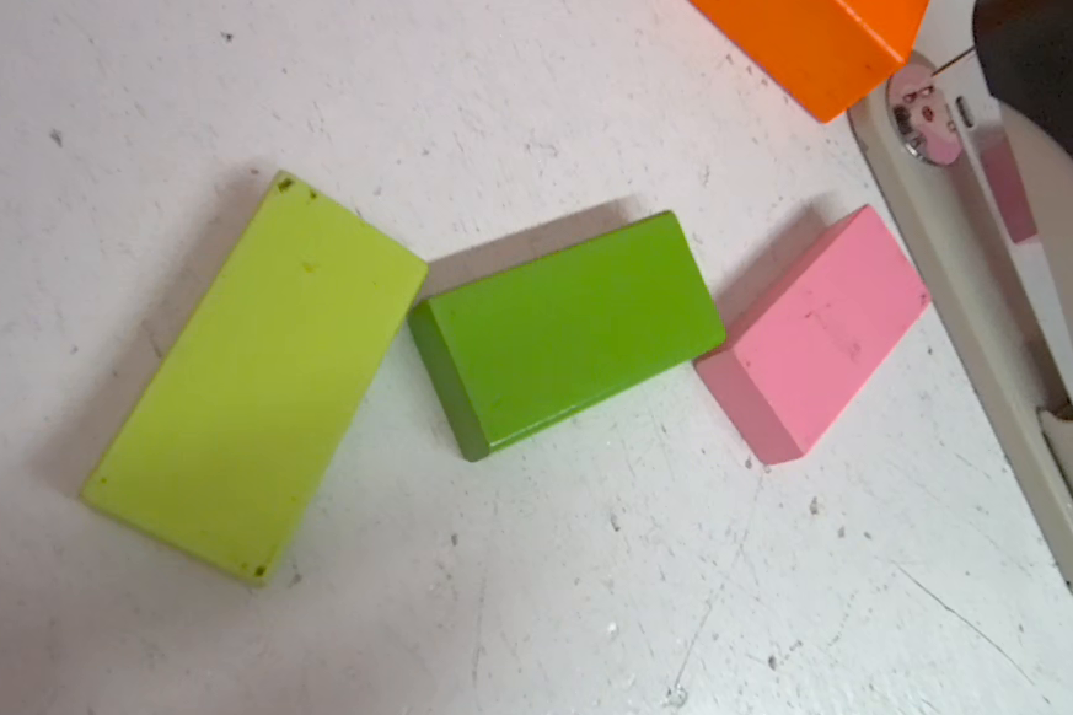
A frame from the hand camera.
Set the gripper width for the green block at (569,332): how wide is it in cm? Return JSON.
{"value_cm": 2.9}

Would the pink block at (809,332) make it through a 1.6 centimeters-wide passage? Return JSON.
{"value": false}

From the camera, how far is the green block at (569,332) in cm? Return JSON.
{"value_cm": 15.9}

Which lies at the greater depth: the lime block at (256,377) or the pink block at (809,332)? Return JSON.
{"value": "pink block"}

